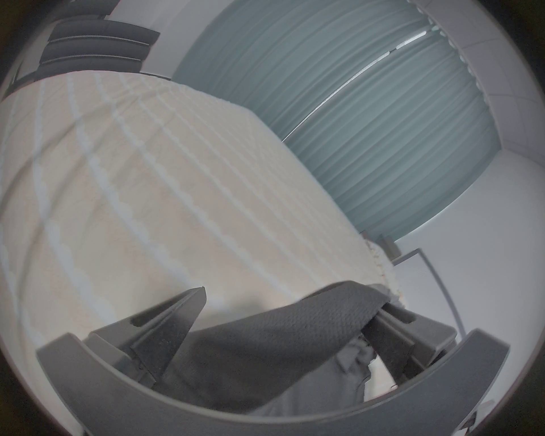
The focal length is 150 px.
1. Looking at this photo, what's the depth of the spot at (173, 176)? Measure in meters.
Close to 0.184 meters.
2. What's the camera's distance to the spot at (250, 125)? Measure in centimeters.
It's 68.1 centimeters away.
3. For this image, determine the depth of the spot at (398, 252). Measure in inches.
The spot at (398, 252) sits about 50.2 inches away.
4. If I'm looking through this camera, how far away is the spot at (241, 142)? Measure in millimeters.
About 435 millimeters from the camera.
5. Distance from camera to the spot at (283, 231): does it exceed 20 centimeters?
yes
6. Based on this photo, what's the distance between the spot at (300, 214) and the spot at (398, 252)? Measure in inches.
Somewhere around 63.3 inches.
